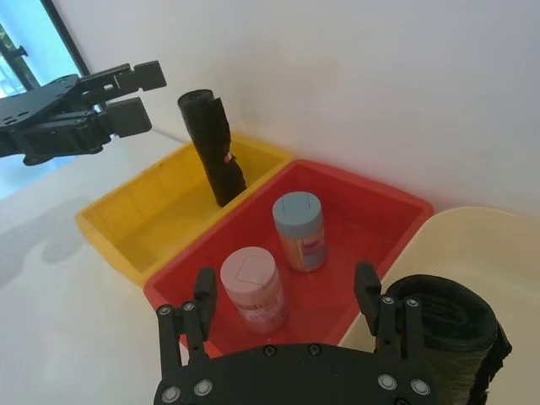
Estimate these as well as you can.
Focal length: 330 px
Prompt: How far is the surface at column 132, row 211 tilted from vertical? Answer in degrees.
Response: 3°

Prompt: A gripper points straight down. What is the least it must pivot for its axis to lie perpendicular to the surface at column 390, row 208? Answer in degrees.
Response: 86°

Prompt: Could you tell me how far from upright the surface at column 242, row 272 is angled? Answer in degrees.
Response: 89°

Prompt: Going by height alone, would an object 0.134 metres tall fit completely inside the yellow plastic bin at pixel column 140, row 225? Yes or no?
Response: No

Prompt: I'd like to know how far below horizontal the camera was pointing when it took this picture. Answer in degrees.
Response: 41°

